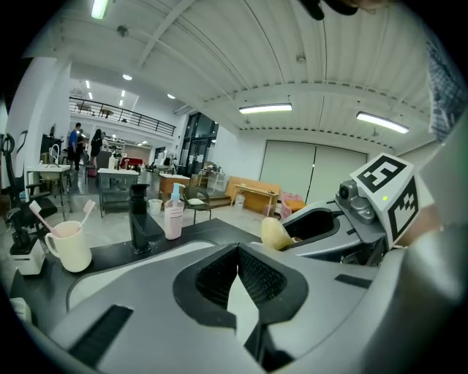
Prompt: How far away does the soap at column 275, row 234 sit from the point where this was shot? Answer in a sentence.
Response: The soap at column 275, row 234 lies at roughly 0.4 ft from the camera.

Prompt: Camera-to-surface at column 227, row 156 range? Answer in a sentence.
Response: Relative to the camera, the surface at column 227, row 156 sits at a depth of 14.8 ft.

Prompt: How do the surface at column 311, row 126 and the surface at column 254, row 178 compare, which is closer to the camera? Answer in a sentence.
Response: Looking at the surface at column 311, row 126 and the surface at column 254, row 178, the camera sits closer to the surface at column 311, row 126.

Prompt: Along the camera's depth axis, how much farther is the surface at column 300, row 206 than the surface at column 220, row 221? Answer in a sentence.
Response: Subtracting the depth of the surface at column 220, row 221 from that of the surface at column 300, row 206 gives 5.7 ft.

Prompt: Is the surface at column 223, row 169 located more distant from the camera compared to the surface at column 321, row 128? Reply YES or NO.
Response: YES

